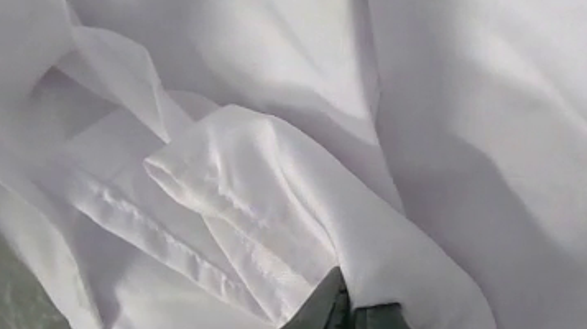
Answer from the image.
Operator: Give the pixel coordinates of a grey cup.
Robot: I can't find the grey cup in this picture.
